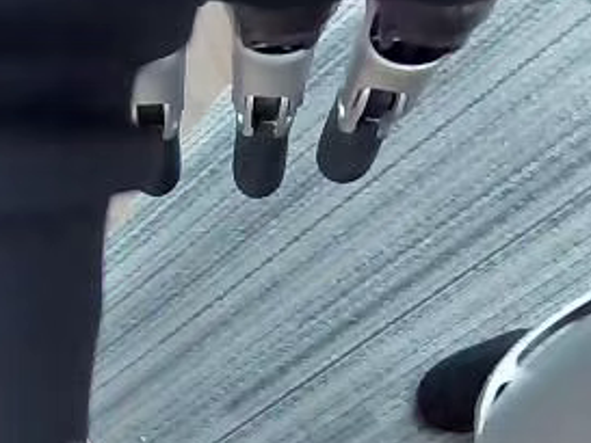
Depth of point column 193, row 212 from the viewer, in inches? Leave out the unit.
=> 26.7
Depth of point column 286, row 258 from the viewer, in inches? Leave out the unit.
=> 25.4
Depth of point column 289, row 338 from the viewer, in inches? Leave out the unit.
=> 24.6
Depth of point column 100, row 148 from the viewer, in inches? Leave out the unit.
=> 2.2
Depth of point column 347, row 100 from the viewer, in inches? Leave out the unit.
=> 6.8
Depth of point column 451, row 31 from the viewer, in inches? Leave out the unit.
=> 5.0
